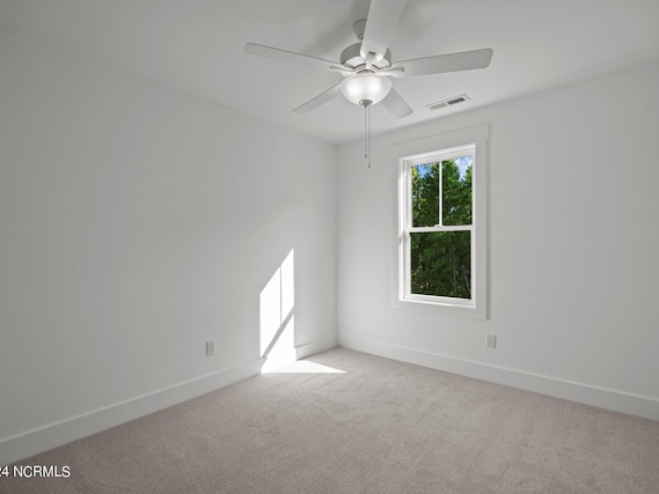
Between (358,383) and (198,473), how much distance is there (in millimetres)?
1563

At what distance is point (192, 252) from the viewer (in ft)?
10.0

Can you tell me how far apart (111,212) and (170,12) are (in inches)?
52.7

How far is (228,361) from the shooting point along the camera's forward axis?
329 centimetres

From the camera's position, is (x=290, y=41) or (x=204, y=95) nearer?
(x=290, y=41)

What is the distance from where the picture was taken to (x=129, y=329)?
2674mm

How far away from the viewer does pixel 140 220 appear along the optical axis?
9.00 ft

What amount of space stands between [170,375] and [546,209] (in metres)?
3.22

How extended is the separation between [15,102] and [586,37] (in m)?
3.36

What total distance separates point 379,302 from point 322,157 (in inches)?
69.4

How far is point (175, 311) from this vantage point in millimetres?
2939

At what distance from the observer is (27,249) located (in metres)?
2.23

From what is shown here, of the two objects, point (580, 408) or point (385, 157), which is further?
point (385, 157)

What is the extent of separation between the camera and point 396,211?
154 inches

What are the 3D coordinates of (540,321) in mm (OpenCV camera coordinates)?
(1711, 601, 2997)

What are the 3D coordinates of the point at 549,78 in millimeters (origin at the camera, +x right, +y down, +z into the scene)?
(1613, -1239, 2704)

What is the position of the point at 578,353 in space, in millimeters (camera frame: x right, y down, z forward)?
(1903, 814, 2815)

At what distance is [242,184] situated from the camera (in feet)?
11.3

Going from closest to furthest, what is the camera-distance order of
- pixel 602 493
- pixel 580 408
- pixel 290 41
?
pixel 602 493, pixel 290 41, pixel 580 408

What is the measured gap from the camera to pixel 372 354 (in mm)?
4097

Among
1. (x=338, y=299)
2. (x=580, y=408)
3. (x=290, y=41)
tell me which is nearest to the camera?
(x=290, y=41)

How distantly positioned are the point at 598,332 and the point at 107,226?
3586 millimetres

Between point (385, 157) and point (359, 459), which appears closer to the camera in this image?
point (359, 459)
